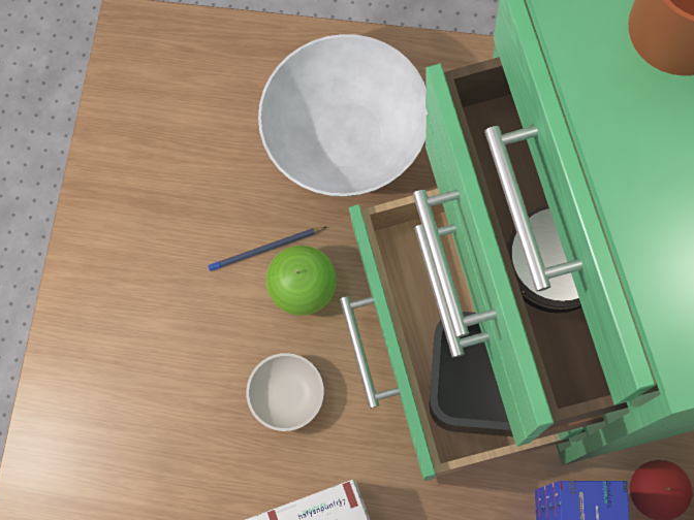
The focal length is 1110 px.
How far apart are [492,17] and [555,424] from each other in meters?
1.523

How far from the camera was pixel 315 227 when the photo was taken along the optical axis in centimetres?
129.0

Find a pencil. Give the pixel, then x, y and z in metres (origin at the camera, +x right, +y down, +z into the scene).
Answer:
(264,249), at (-0.095, -0.013, 1.280)

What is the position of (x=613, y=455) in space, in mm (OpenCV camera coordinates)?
(288, 212, 1208)

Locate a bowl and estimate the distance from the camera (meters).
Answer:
[285, 392], 1.242 meters

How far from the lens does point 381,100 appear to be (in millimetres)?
1311

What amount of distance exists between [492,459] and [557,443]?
0.244ft

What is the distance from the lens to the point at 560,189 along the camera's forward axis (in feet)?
2.545

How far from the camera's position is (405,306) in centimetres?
124.4

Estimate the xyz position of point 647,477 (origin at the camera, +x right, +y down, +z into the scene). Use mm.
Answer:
(309, 224, 1151)

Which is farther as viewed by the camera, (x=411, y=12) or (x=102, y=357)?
(x=411, y=12)

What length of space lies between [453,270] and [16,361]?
1189 mm

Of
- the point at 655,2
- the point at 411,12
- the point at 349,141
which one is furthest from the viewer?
the point at 411,12

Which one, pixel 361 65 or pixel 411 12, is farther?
pixel 411 12

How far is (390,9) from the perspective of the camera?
2.269 metres

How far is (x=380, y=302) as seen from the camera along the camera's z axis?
1159mm

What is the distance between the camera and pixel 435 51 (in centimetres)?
133.4

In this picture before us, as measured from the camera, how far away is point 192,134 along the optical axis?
4.355 feet

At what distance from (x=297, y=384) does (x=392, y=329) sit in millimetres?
153
